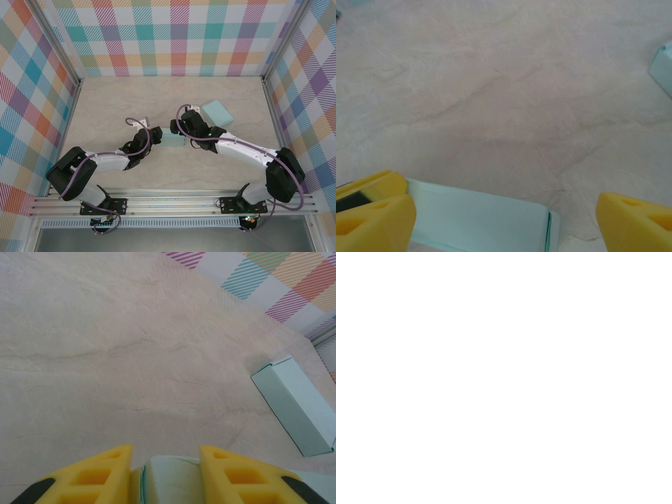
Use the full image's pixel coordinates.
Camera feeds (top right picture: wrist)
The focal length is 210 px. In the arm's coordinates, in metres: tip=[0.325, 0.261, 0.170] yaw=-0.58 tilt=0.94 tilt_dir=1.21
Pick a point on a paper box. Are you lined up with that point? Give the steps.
Paper box: at (477, 220)
Going straight down, the gripper lands at: (528, 211)
Error right in the picture ~ -0.036 m
Error up in the picture ~ -0.005 m
Picture right, in the arm's axes = (cos(yaw), sin(yaw)) = (cos(-0.58), sin(-0.58)) = (0.836, -0.548)
Picture up, in the arm's axes = (-sin(yaw), cos(yaw)) = (0.548, 0.836)
Move = error right * picture right + error up * picture up = -0.036 * (0.836, -0.548) + (-0.005) * (0.548, 0.836) = (-0.033, 0.016) m
New position = tip + move = (0.325, 0.261) + (-0.033, 0.016) = (0.292, 0.277) m
Length of the move = sqrt((-0.033)**2 + 0.016**2) = 0.037 m
Lined up (within 0.02 m)? 0.037 >= 0.02, so no
